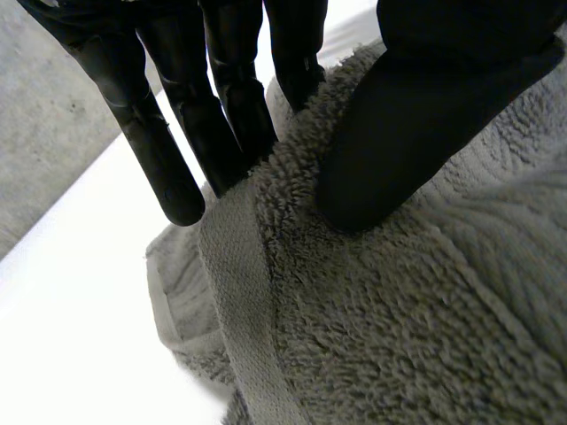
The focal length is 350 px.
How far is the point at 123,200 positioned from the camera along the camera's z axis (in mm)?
363

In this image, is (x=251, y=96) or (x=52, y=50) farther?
(x=52, y=50)

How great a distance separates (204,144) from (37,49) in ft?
1.837

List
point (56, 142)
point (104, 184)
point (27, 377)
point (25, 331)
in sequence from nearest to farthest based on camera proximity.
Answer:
1. point (27, 377)
2. point (25, 331)
3. point (104, 184)
4. point (56, 142)

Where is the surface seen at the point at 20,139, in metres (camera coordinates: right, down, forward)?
(-0.378, -0.109, 0.494)

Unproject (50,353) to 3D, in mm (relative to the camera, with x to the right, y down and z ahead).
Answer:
(-160, 95, 235)

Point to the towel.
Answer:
[399,336]

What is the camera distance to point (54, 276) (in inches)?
12.74

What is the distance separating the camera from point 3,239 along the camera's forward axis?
0.474 metres

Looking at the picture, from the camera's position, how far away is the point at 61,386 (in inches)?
8.05

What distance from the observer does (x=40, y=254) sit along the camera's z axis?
0.392 metres

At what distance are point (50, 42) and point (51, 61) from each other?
30mm

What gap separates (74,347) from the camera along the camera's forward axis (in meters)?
0.225

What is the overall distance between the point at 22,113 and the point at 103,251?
343 millimetres

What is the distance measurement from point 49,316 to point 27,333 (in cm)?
2.2

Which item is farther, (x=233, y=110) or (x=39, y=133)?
(x=39, y=133)

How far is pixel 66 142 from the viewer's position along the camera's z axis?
0.541m

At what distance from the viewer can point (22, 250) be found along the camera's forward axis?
1.462 ft
